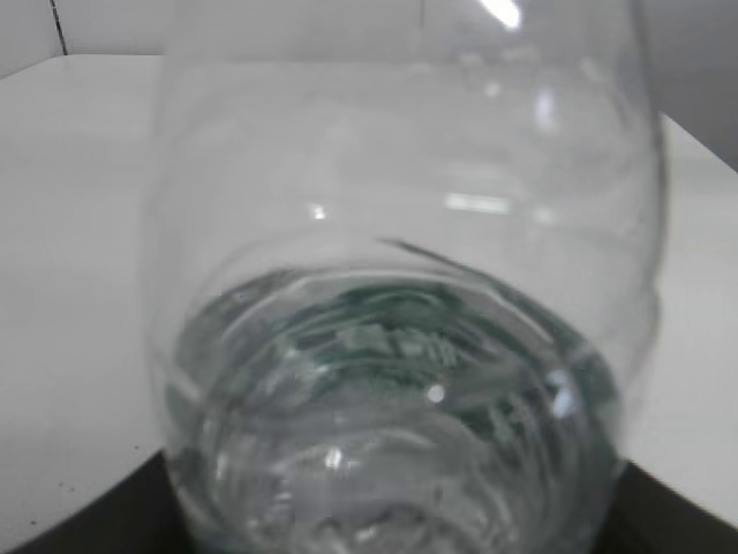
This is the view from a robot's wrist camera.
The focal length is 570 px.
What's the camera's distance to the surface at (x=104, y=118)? roughly 36.9 cm
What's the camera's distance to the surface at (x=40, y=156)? roughly 31.7 cm
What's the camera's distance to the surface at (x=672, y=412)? roughly 16.0 cm
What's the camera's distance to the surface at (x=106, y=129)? roughly 35.1 cm
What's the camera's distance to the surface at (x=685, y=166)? roughly 30.6 cm
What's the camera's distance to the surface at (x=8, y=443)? roughly 15.3 cm
